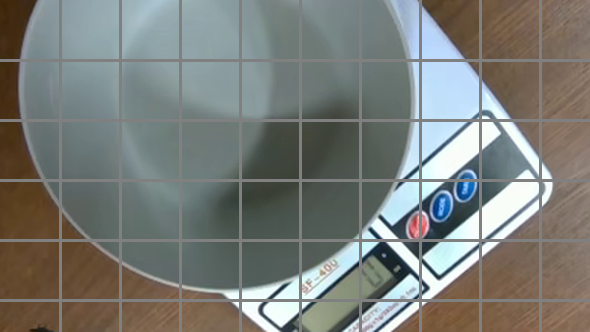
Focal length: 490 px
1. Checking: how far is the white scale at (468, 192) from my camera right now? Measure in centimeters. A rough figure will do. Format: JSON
{"answer_cm": 23}
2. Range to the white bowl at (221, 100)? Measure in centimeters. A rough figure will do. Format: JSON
{"answer_cm": 19}
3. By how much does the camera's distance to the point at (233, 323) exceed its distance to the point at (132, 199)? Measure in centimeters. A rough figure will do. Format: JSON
{"answer_cm": 8}
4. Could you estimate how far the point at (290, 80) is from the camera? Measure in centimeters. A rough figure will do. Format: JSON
{"answer_cm": 19}
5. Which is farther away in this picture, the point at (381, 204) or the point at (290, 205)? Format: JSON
{"answer": "point at (290, 205)"}
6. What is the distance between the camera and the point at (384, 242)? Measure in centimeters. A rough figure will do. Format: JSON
{"answer_cm": 23}
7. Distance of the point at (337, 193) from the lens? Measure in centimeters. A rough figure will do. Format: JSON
{"answer_cm": 18}
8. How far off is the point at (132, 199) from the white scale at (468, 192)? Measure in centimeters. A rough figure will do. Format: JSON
{"answer_cm": 15}
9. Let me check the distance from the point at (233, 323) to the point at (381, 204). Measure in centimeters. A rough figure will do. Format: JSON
{"answer_cm": 14}
